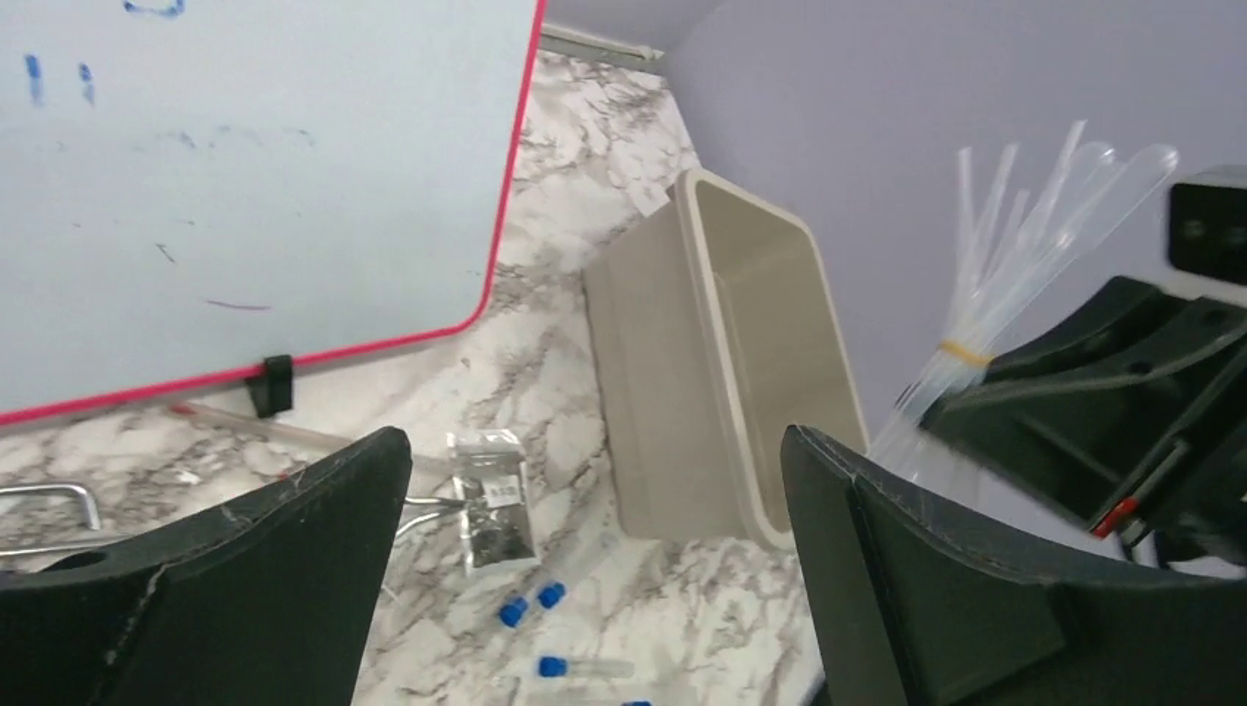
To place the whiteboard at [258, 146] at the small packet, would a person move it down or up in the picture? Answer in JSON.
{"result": "down"}
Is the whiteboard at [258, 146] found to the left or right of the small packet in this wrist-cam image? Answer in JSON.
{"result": "left"}
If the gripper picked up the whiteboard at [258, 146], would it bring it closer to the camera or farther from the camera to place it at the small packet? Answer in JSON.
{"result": "farther"}
